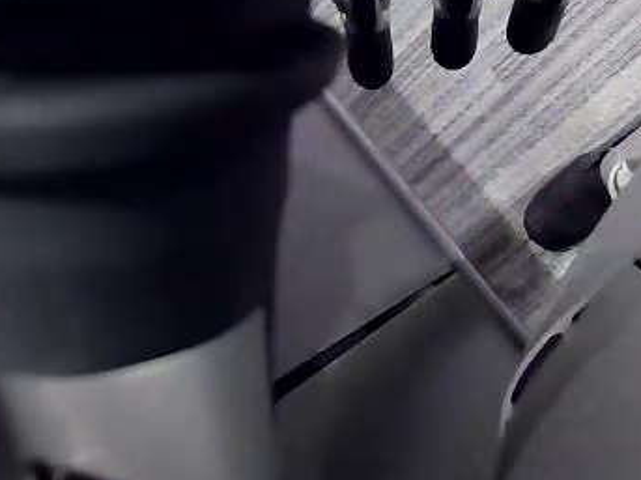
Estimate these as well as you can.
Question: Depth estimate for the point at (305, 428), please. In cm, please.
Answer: Around 19.6 centimetres.

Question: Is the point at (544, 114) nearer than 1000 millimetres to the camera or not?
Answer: Yes.

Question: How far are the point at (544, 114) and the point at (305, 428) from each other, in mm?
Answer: Around 484 millimetres.

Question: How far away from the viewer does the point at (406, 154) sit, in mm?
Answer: Around 639 millimetres.

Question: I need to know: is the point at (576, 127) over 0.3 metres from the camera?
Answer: Yes.

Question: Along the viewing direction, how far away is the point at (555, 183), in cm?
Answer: Around 55.6 centimetres.

